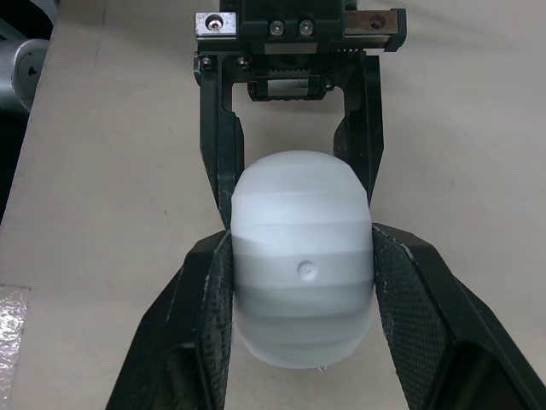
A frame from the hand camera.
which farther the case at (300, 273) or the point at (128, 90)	point at (128, 90)
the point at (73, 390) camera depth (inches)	6.8
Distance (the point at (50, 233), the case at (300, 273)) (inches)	6.6
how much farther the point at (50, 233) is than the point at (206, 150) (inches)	2.4
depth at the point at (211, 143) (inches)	5.0
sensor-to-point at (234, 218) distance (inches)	4.0
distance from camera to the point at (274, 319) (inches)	3.5
